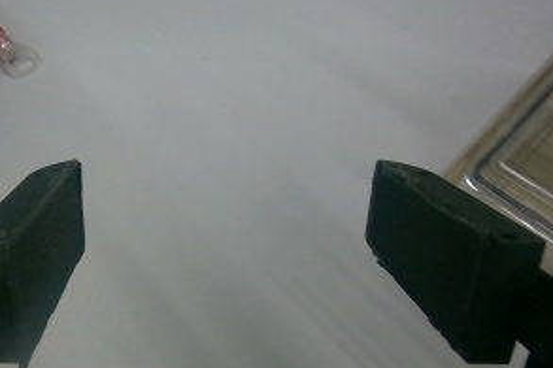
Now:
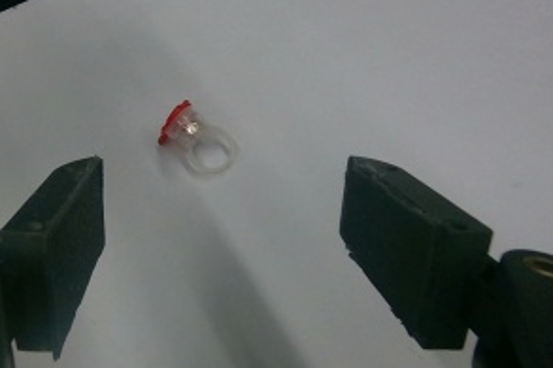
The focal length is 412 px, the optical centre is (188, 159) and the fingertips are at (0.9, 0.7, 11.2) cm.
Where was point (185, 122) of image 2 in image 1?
[0, 40]
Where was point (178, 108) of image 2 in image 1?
out of view
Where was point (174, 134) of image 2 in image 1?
out of view
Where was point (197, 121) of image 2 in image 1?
[9, 41]
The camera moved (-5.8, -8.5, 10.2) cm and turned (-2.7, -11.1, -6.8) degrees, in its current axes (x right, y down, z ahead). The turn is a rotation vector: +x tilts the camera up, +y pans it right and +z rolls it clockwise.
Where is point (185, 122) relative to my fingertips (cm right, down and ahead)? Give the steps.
In image 1: (0, 40)
Lens distortion: small
With the camera's turn undone = (0, 40) rotated by (2.7, 11.1, 6.8) degrees = (103, 11)
Shift in y = 11 − 122 = -111 px
Pixels from centre = 11 − 159 = -148 px
Depth = (focal length × move down − pixels from centre × move ahead) ÷ shift = (412 × (-8.5) − (-148) × 10.2) ÷ (-111) = (-3502 − (-1509.6)) ÷ (-111) = -1992.4 ÷ (-111) = 17.9 cm
Right of the camera = (x − centre x) × depth ÷ focal length = (185 − 188) × 17.9 ÷ 412 = -0.1 cm
Down from the camera = (y − centre y) × depth ÷ focal length = (122 − 159) × 17.9 ÷ 412 = -1.6 cm
Offset = (right, down, depth) − fingertips = (-0.1, -1.6, 17.9) − (0.9, 0.7, 11.2) = (-1.0, -2.3, 6.7) cm
Would the fingertips close on that exact spot? no
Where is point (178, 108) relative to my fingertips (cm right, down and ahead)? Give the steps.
In image 1: out of view, so can't triangulate
Estimated depth ≈ 17.3 cm
Right of the camera = (x − centre x) × depth ÷ focal length = (178 − 188) × 17.3 ÷ 412 = -0.4 cm
Down from the camera = (y − centre y) × depth ÷ focal length = (108 − 159) × 17.3 ÷ 412 = -2.1 cm
Offset = (right, down, depth) − fingertips = (-0.4, -2.1, 17.3) − (0.9, 0.7, 11.2) = (-1.3, -2.8, 6.1) cm
Would the fingertips close on that exact spot? no
